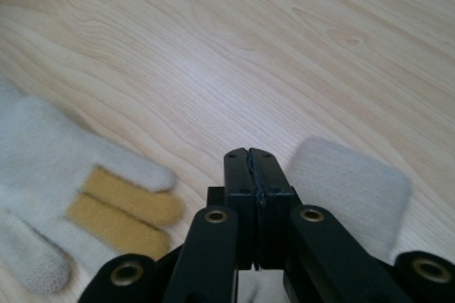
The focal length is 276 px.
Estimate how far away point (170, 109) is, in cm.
21.2
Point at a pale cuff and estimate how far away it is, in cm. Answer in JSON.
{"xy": [350, 186], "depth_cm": 18.4}
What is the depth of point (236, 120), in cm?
20.7
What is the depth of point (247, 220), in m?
0.076
